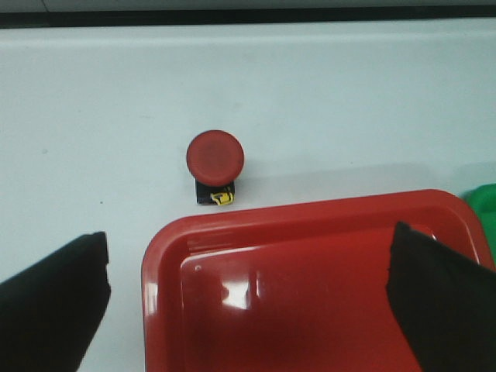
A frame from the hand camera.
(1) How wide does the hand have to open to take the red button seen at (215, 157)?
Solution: 3.6 cm
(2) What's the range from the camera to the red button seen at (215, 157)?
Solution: 25.3 cm
